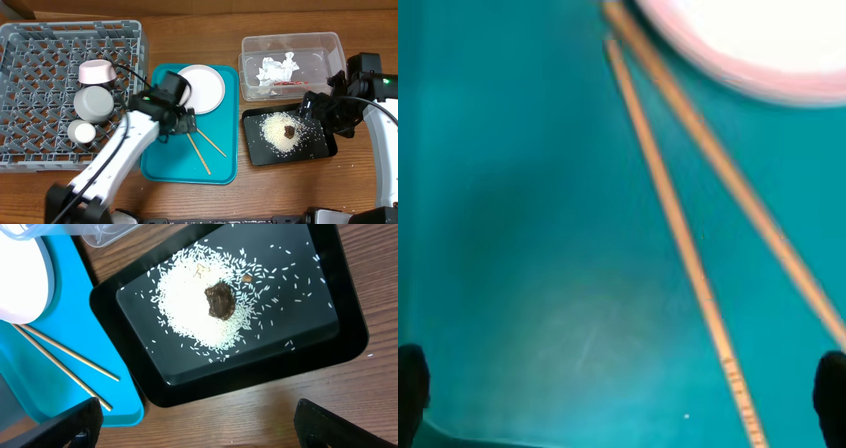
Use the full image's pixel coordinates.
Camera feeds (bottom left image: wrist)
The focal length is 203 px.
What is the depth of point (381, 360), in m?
0.230
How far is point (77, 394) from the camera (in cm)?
39.2
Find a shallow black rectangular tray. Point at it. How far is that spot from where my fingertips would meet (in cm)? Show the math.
Where the fingertips would meet: pixel (196, 409), depth ≈ 9.5 cm
Shallow black rectangular tray: pixel (311, 342), depth ≈ 24.2 cm
Ahead = object depth − fingertip depth = 24.2 − 9.5 = 14.7 cm
Right of the fingertips ≈ 13.8 cm
Down from the fingertips ≈ -2.6 cm
Distance = √(ahead² + right² + down²) = √(14.7² + 13.8² + (-2.6)²) = 20.3 cm
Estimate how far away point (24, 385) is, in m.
0.428
